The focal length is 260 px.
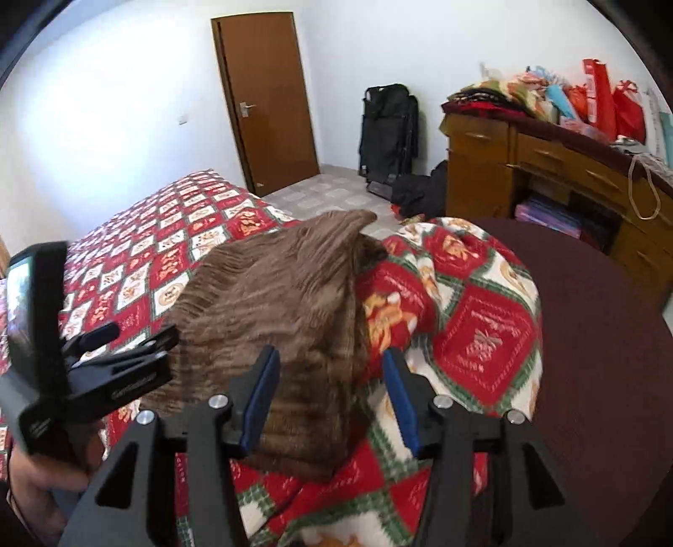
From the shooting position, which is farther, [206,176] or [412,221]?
[412,221]

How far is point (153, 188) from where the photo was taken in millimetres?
1787

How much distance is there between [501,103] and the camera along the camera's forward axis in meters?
0.598

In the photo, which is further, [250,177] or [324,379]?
[250,177]

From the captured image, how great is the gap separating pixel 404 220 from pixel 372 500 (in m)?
1.560

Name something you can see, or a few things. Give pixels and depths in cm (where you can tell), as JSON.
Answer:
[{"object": "black folded chair", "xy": [387, 135], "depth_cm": 155.2}, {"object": "brown door", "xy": [269, 101], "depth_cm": 195.4}, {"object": "wooden dresser", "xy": [547, 168]}]

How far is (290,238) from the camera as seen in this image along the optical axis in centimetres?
24.9

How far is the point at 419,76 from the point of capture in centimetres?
119.3

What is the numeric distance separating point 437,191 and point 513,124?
688mm

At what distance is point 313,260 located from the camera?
19.8 centimetres

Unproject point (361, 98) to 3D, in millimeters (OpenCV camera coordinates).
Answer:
(267, -1593, 1730)

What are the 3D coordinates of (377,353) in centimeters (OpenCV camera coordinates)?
(3.2, 4.3, 16.7)

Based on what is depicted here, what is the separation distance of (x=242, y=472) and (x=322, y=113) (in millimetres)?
2820

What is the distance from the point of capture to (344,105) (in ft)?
6.355

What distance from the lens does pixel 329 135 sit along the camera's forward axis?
235.7 cm

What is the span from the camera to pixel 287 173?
2.484m

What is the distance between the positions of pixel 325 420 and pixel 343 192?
7.319 feet

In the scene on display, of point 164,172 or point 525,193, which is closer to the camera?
point 525,193
